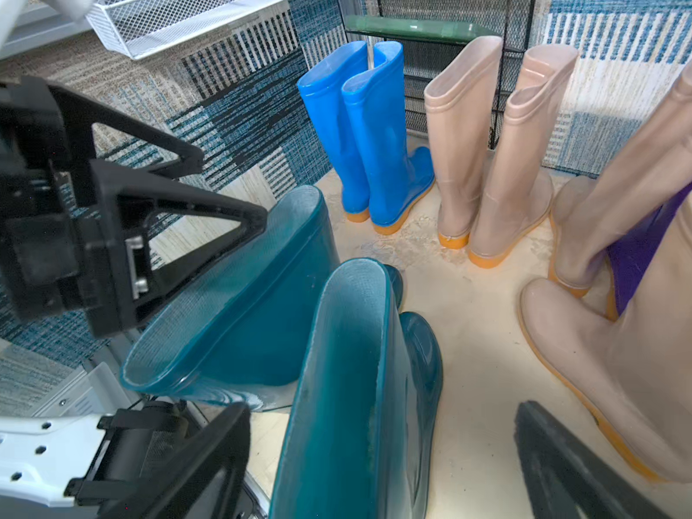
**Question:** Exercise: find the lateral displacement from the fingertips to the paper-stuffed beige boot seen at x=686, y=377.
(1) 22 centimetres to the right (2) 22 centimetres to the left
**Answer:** (1) 22 centimetres to the right

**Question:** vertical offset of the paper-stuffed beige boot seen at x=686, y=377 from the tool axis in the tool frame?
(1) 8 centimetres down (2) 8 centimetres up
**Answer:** (1) 8 centimetres down

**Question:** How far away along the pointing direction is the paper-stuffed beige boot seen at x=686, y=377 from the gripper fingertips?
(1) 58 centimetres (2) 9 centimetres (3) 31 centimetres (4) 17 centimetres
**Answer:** (2) 9 centimetres

